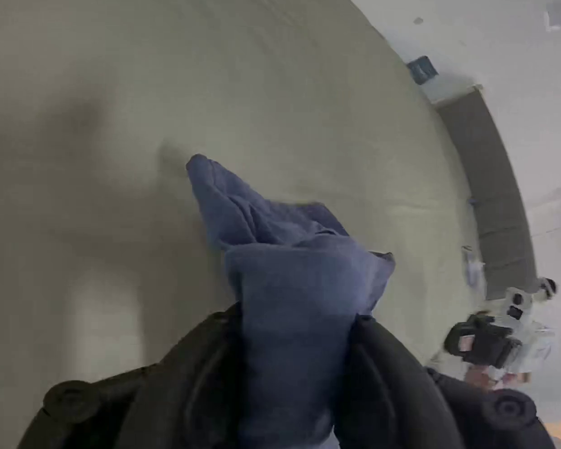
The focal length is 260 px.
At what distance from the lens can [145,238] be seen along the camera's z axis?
135 mm

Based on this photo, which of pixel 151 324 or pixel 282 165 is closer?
pixel 151 324

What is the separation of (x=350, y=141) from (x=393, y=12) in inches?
36.83

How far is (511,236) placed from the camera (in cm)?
87.1

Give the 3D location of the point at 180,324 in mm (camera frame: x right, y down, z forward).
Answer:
(-59, 60, 138)

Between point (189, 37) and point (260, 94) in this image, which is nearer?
point (189, 37)

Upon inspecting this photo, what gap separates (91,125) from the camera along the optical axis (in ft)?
0.391

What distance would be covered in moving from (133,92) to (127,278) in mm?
120

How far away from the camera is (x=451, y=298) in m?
0.538

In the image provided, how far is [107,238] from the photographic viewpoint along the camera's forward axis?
4.71 inches

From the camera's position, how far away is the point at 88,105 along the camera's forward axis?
0.386 feet

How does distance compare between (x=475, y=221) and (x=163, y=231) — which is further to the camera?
(x=475, y=221)

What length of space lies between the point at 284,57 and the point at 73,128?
24.5 centimetres

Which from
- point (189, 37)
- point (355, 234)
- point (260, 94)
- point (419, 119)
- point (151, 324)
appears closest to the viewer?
point (151, 324)

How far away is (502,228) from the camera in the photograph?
911 millimetres

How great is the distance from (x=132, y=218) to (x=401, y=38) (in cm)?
127.1

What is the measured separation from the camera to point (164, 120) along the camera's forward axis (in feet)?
0.501

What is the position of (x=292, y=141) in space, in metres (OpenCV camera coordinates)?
(0.011, -0.079, 0.237)

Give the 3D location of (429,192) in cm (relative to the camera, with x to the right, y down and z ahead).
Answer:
(36.6, -7.4, 55.8)

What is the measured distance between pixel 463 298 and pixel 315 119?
73.2 centimetres

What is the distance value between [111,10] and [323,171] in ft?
0.832

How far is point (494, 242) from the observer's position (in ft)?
3.057

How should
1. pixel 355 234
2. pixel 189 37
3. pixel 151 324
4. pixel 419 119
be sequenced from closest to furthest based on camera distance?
pixel 151 324, pixel 189 37, pixel 355 234, pixel 419 119
